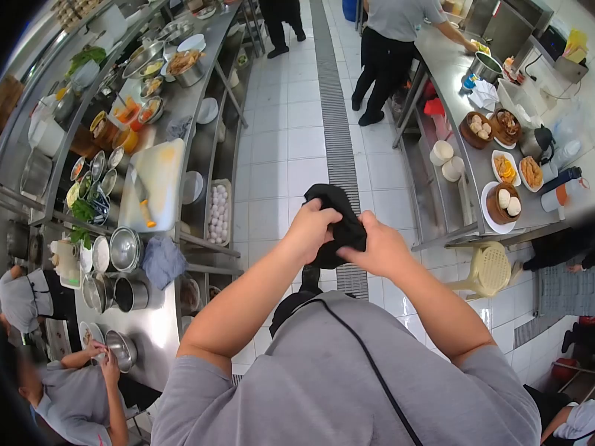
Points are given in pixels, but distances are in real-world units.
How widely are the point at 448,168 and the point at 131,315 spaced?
5.239ft

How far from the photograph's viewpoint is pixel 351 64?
183.7cm

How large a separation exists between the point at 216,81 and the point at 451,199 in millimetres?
1699

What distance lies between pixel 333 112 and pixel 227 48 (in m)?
1.10

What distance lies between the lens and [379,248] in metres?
0.39

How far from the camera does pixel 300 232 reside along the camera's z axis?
363mm

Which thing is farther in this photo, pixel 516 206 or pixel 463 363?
pixel 516 206

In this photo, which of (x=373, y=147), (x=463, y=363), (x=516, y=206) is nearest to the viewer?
(x=463, y=363)

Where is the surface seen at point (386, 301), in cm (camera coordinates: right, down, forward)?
(58.6, 53.2, 138.6)

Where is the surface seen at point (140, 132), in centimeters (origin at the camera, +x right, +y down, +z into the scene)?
(-87.3, -48.1, 96.5)

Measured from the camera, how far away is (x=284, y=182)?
1.60 m

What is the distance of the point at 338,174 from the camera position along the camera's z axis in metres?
1.63

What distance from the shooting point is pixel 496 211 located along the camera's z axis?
1.799 ft

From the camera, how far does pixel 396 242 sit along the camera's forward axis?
1.256 ft

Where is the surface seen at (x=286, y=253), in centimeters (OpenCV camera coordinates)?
(-1.7, 4.7, 35.4)

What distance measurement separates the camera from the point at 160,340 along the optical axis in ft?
2.23

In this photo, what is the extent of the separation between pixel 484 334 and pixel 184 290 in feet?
3.74

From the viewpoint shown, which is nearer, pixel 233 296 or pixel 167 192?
pixel 233 296

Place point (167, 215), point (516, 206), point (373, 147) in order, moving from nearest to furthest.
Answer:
point (516, 206), point (167, 215), point (373, 147)

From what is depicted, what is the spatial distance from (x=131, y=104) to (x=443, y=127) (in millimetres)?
1649

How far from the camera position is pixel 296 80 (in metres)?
1.89

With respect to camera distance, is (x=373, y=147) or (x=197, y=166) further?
(x=373, y=147)

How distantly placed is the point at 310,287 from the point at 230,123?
137.9 centimetres
